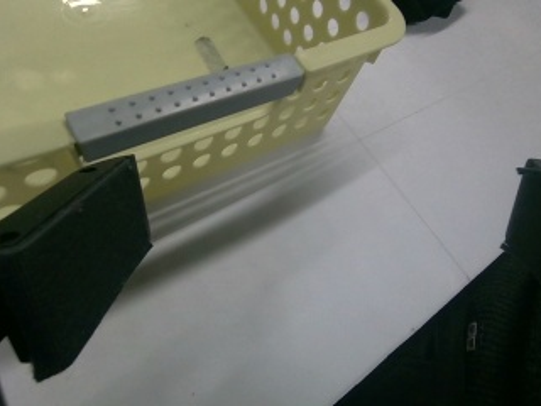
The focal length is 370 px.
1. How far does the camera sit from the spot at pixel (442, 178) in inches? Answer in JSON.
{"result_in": 9.1}
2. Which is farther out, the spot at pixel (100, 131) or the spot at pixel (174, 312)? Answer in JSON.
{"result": "spot at pixel (174, 312)"}
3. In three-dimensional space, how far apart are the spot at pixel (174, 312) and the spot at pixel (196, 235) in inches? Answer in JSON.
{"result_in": 1.4}
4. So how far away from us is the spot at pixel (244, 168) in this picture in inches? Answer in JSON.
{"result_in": 8.1}
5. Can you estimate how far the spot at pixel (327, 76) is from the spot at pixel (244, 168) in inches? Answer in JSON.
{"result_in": 2.7}
